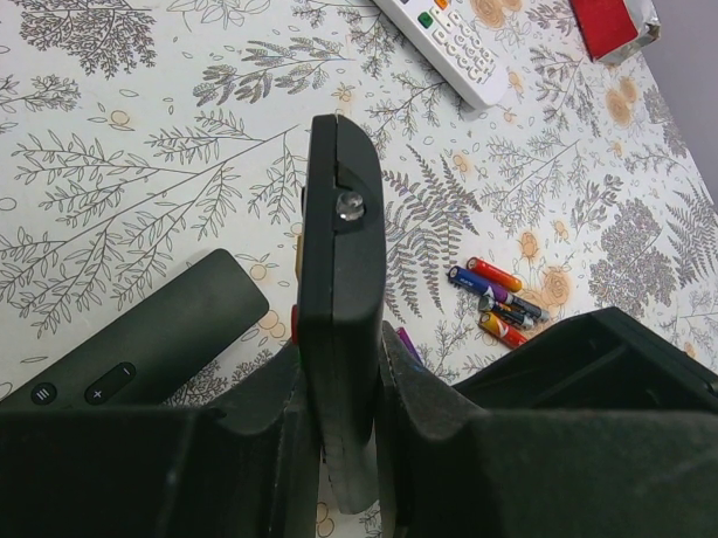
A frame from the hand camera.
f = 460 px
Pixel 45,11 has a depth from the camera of 20.6cm.
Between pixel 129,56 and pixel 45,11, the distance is 3.7cm.
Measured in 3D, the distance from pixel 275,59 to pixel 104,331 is 17.7cm.
